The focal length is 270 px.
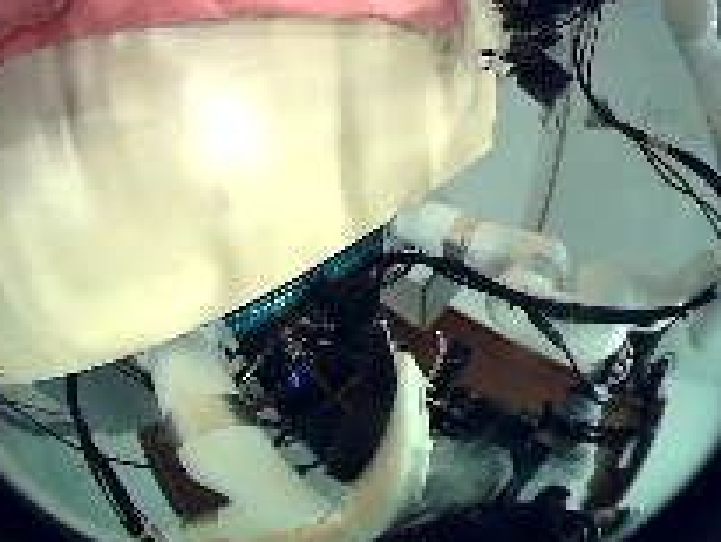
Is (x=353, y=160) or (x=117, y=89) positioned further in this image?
(x=353, y=160)

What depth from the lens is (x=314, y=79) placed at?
21.7 centimetres

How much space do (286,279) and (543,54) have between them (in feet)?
1.51

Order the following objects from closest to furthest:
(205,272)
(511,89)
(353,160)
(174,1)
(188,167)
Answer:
(174,1), (188,167), (205,272), (353,160), (511,89)

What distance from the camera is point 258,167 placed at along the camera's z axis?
0.24 meters

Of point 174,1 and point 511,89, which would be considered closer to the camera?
point 174,1

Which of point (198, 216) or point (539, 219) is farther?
point (539, 219)

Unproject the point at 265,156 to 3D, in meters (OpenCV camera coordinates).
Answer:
(-0.095, -0.106, 0.236)

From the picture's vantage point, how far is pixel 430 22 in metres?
0.25

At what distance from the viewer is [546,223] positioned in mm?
1114

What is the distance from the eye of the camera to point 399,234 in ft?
1.74

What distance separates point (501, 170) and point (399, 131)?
3.185ft

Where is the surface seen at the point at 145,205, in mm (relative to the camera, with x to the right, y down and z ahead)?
(-184, -36, 188)

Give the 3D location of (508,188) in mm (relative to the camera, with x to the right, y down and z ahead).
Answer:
(695, -324, 1128)

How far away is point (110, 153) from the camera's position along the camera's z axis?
143 millimetres

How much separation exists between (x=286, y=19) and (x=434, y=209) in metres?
0.40

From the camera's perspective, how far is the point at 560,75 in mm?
233

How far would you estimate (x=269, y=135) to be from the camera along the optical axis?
0.739 feet

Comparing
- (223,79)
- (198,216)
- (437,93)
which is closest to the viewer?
(223,79)

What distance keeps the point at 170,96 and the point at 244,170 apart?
98mm

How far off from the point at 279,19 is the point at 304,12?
0.084ft

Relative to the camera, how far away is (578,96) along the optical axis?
2.194 ft

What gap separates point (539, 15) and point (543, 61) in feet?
0.23
